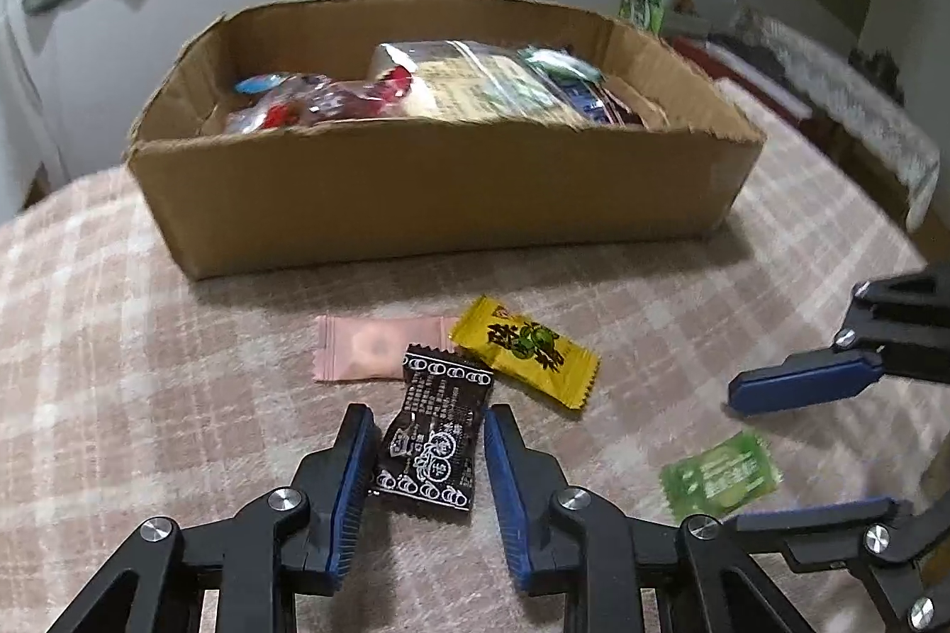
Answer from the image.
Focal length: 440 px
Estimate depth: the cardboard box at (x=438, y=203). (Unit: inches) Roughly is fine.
6 inches, roughly.
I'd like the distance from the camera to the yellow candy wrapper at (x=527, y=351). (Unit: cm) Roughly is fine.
The depth is 13 centimetres.
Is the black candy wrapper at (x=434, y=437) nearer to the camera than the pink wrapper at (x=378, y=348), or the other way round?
The black candy wrapper.
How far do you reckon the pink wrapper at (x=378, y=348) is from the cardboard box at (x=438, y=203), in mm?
That's roughly 52 millimetres.
